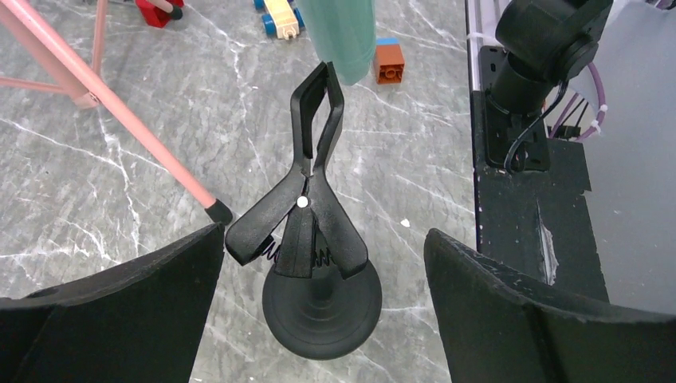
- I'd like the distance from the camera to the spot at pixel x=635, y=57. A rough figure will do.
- 47 cm from the camera.
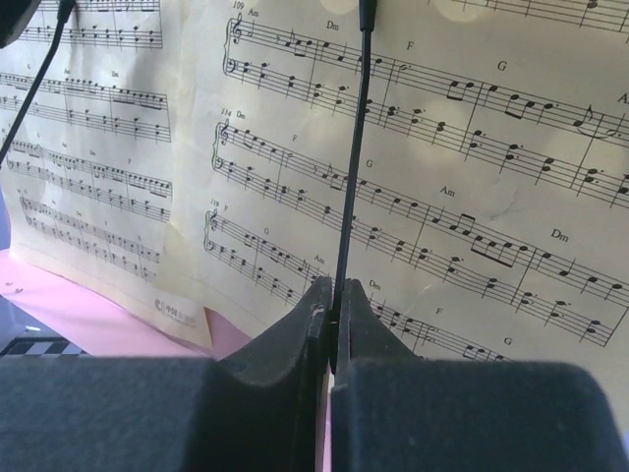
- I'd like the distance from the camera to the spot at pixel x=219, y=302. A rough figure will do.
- 22 cm from the camera.
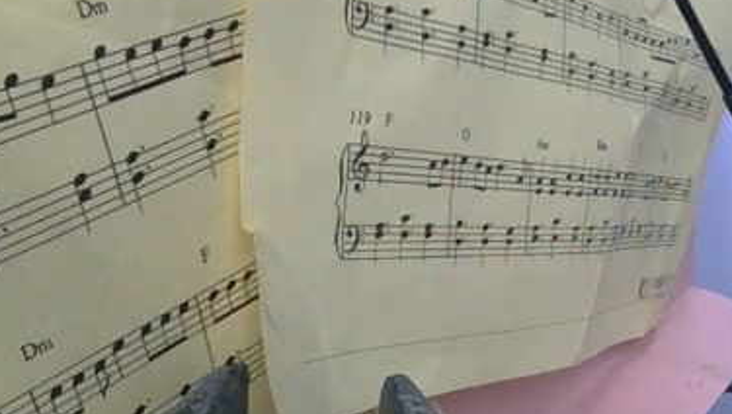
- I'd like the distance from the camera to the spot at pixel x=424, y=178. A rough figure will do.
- 18 cm from the camera.
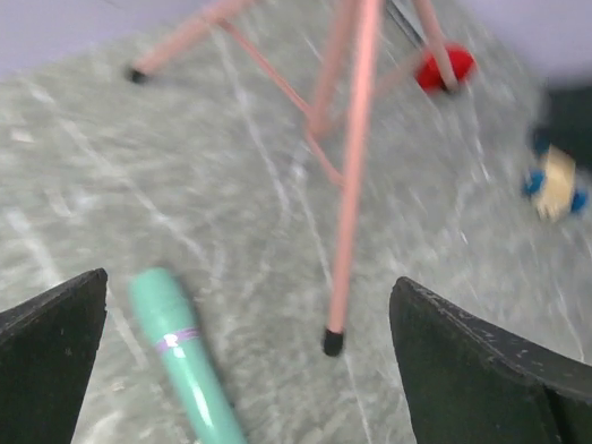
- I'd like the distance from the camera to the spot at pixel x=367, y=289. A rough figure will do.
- 48 cm from the camera.
